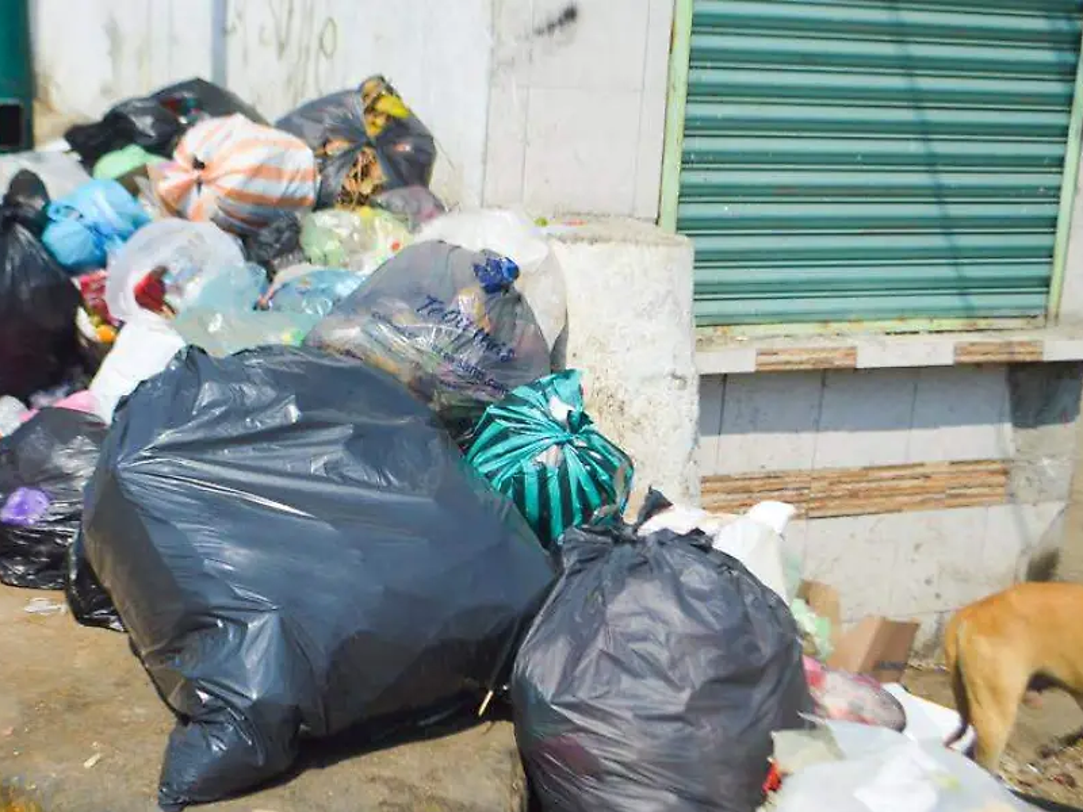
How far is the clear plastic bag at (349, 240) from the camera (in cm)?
455.5
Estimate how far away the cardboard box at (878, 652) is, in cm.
410.2
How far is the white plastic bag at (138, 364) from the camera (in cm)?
392.4
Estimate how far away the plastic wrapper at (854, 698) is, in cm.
333.6
